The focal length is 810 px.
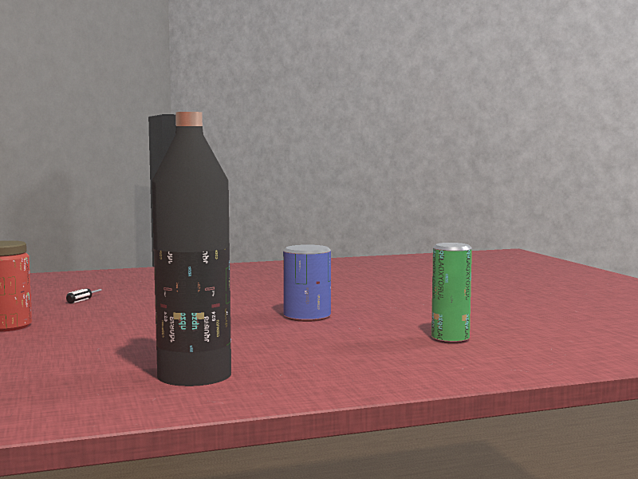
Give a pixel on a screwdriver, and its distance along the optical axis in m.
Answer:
(80, 295), 1.387 m

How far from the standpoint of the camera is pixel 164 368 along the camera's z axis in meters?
0.942

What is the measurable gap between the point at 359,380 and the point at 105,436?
306 mm

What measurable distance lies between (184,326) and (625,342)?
61.1 cm

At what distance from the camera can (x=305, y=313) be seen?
1.245 m

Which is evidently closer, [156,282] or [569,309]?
[156,282]

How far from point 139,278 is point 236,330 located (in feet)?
1.625

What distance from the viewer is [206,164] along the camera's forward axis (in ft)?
3.016

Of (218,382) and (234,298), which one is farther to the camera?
(234,298)

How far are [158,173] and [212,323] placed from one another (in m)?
0.182

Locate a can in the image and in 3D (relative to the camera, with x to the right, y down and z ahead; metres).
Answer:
(307,283), at (-0.018, 0.066, 1.239)

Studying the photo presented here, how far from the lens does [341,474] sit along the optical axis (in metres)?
2.761

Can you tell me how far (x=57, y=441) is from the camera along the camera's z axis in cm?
77.0

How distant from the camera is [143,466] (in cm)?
282.8

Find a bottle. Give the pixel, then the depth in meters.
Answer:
(191,260), 0.915 meters

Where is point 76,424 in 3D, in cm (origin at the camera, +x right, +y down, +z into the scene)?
(-24.1, 18.4, 81.2)

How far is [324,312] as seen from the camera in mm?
1258

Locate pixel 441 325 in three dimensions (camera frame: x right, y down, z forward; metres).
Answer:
(0.168, 0.118, 1.118)

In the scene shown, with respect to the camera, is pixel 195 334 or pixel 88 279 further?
pixel 88 279

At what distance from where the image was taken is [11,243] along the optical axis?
1206 mm
